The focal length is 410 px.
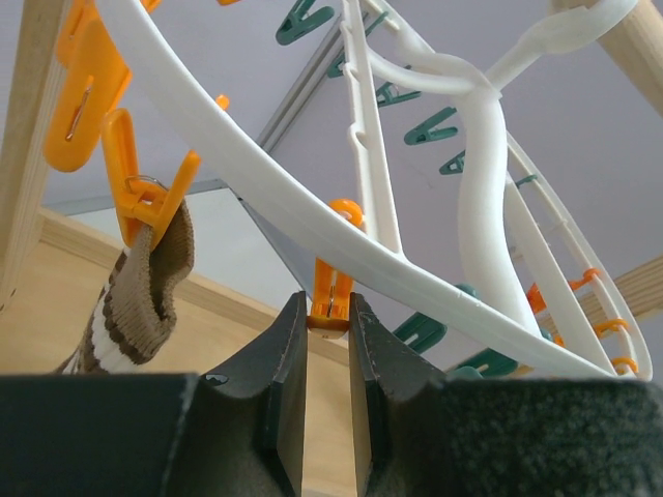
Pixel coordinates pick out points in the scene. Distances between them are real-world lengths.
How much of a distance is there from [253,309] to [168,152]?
28.6 cm

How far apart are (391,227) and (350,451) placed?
0.562 m

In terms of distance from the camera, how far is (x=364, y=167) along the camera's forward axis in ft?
0.529

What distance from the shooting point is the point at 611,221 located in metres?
0.526

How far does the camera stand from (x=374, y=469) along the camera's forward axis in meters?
0.066

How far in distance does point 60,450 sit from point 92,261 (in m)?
0.591

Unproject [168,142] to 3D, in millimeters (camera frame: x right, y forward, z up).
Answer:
(-255, 625, 174)

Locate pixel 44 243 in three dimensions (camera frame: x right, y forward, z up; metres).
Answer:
(-0.369, 0.513, 0.014)

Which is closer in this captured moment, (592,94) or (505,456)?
(505,456)

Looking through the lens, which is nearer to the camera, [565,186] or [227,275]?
[565,186]

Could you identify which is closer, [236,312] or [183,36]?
[183,36]

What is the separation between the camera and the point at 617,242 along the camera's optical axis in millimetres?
527

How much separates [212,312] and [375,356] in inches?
22.04

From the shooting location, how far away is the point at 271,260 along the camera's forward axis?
0.762 meters

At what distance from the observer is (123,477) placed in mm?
29

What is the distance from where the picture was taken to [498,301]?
0.587ft

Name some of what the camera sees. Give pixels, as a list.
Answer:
- hanger (311, 223)

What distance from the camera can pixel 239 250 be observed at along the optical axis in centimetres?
72.8
